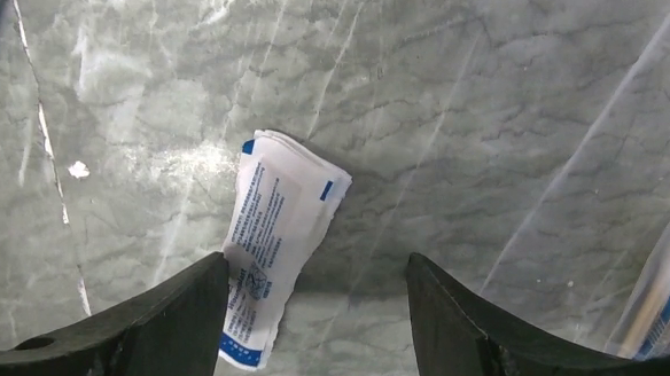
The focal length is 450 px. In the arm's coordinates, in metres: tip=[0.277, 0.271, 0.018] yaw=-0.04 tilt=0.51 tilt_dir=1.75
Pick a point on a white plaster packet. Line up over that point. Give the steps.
White plaster packet: pixel (290, 192)
Spot straight below the gripper: (318, 257)
Error right in the picture ~ -0.008 m
Error up in the picture ~ 0.026 m
Picture right, in the arm's axes = (cos(yaw), sin(yaw)) = (cos(-0.04), sin(-0.04)) = (0.999, -0.040)
Picture up, in the arm's axes = (-sin(yaw), cos(yaw)) = (0.040, 0.999)
Move = error right * picture right + error up * picture up = -0.008 * (0.999, -0.040) + 0.026 * (0.040, 0.999) = (-0.007, 0.026) m
New position = tip + move = (0.277, 0.271) + (-0.007, 0.026) = (0.270, 0.297) m
Distance to move = sqrt((-0.007)**2 + 0.026**2) = 0.027 m
Already lined up (within 0.02 m)? 0.027 >= 0.02, so no
